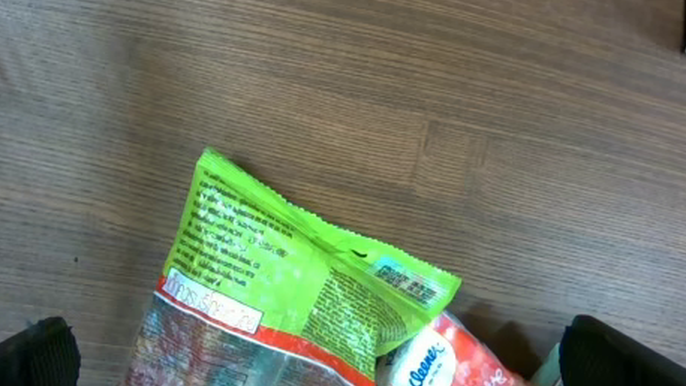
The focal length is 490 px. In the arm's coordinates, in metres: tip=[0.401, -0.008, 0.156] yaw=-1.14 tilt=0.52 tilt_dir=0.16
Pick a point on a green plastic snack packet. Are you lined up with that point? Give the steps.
Green plastic snack packet: at (292, 298)
Spot straight below the gripper: (277, 256)
Error right in the picture ≈ 0.008 m
Error up in the picture ≈ -0.019 m
Picture right, in the arm's axes = (cos(yaw), sin(yaw)) = (cos(-1.14), sin(-1.14)) = (0.418, -0.909)
Picture up, in the arm's axes = (-sin(yaw), cos(yaw)) = (0.909, 0.418)
Move = error right * picture right + error up * picture up = 0.008 * (0.418, -0.909) + (-0.019) * (0.909, 0.418) = (-0.014, -0.015) m
Target = tip + move = (0.401, -0.008) + (-0.014, -0.015) = (0.387, -0.023) m
Distance to move = sqrt((-0.014)^2 + (-0.015)^2) = 0.021 m
Lined up (within 0.02 m)? 0.021 >= 0.02, so no
